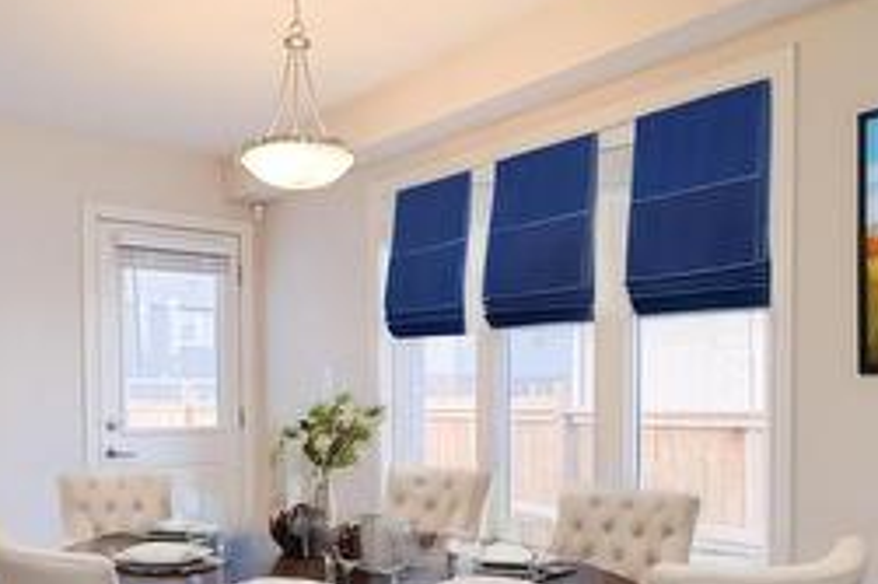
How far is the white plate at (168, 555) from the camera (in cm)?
240.0
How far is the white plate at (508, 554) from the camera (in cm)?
236.3
